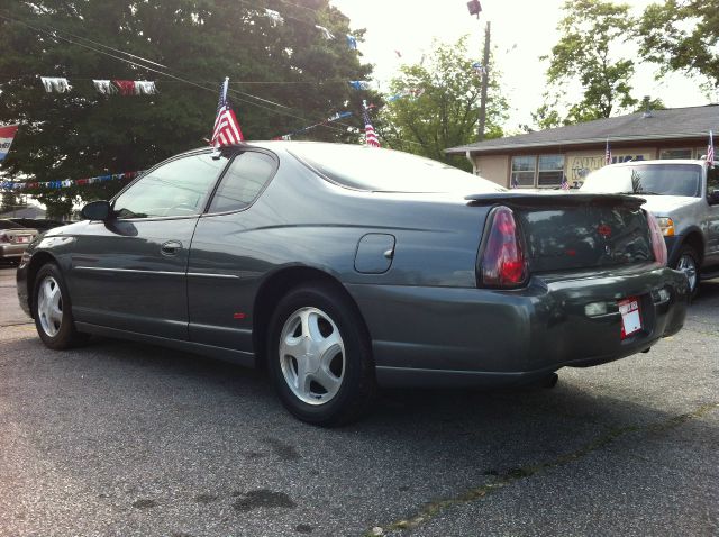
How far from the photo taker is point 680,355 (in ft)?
16.2

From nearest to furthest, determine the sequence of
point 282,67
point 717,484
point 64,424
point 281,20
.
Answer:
point 717,484
point 64,424
point 281,20
point 282,67

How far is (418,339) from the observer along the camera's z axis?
288 centimetres

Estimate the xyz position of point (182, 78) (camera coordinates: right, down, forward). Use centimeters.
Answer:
(-639, -687, 2433)

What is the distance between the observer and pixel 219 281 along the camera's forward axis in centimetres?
365

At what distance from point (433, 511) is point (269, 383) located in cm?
195

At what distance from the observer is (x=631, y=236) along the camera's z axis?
11.3 feet

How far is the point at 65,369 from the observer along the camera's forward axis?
4453 mm

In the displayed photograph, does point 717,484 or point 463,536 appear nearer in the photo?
point 463,536

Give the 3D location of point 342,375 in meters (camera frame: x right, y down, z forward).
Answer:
(-0.08, 0.50, 3.14)

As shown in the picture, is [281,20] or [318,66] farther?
[318,66]

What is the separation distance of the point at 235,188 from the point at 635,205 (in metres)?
2.18

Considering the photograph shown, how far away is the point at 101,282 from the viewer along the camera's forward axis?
14.8ft

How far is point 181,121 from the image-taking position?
76.1ft

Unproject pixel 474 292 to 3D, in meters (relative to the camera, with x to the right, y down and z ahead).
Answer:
(0.47, 0.10, 2.74)

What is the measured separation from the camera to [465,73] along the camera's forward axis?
48.2 meters

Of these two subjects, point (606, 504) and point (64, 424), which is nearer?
point (606, 504)

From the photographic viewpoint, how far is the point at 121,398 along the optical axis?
3752 millimetres

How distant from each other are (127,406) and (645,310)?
2.68 meters

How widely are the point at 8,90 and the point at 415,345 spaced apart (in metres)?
24.0

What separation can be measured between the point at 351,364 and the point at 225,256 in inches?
39.9

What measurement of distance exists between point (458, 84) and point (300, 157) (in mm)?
47325

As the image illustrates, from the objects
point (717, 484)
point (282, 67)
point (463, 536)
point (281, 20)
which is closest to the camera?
point (463, 536)
